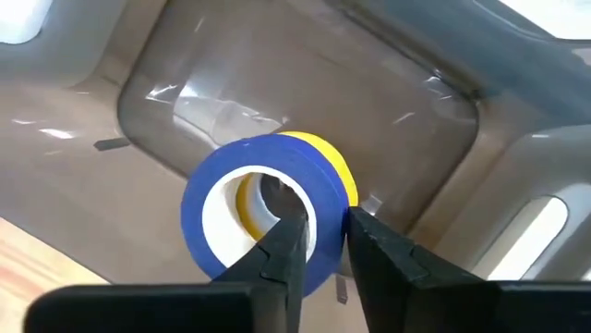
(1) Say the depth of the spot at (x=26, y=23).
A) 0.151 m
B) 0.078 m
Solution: A
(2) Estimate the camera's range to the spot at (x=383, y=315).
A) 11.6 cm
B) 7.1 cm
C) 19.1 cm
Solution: B
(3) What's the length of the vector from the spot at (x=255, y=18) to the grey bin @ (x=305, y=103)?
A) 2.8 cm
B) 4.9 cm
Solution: B
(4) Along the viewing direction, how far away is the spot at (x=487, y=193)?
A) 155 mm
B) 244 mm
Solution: A
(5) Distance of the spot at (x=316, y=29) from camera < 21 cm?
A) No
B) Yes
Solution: B
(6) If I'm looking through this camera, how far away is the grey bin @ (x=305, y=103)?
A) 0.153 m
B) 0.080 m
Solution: A
